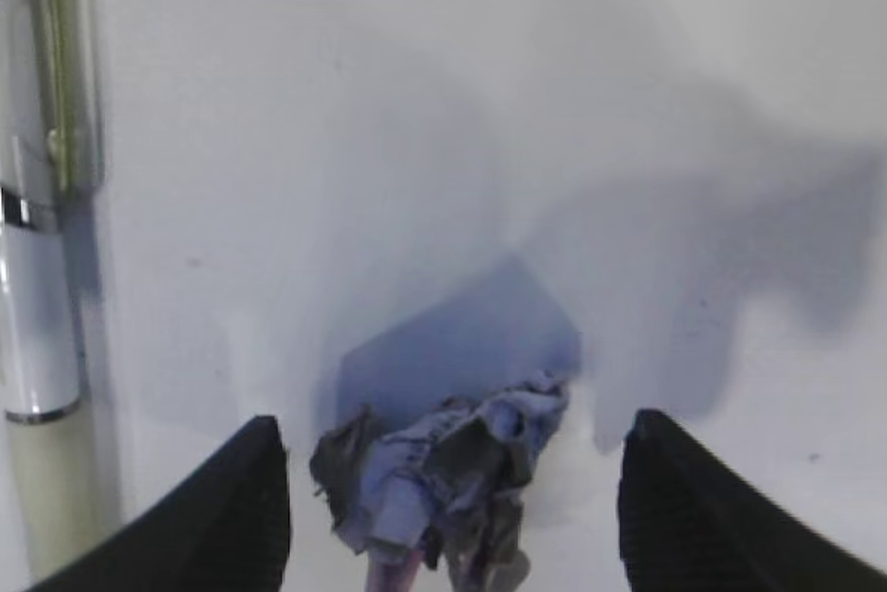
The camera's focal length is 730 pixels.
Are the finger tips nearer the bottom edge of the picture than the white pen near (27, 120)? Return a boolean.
true
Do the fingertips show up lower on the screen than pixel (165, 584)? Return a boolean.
false
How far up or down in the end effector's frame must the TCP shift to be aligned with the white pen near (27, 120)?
4.8 cm up
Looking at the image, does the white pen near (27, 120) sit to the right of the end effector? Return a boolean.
false
